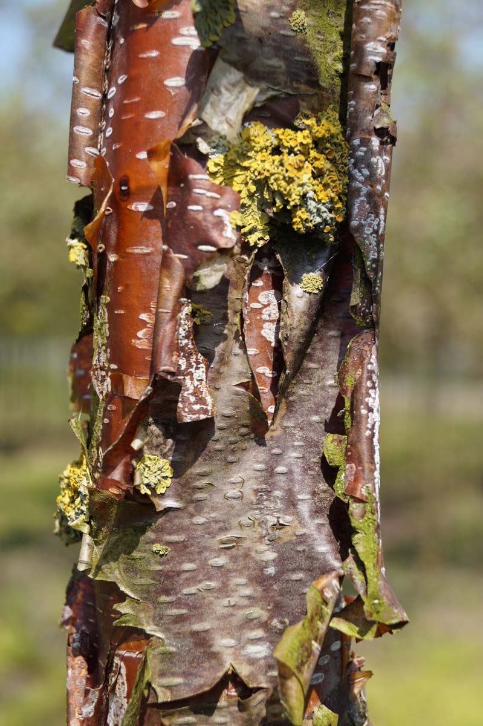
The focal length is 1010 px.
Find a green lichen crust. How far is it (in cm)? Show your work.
Location: (287, 176)
Edge pixels: (232, 213), (347, 153)
Apparent size = sqrt((347 - 232)^2 + (213 - 153)^2) = 130 px
Physical size: about 4.5 cm
Distance from the camera = focal length * physical size / apparent size = 1010 * 4.5 / 130 = 35.0 cm
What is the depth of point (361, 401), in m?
0.356
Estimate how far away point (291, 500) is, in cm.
36.1
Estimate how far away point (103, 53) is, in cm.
37.5
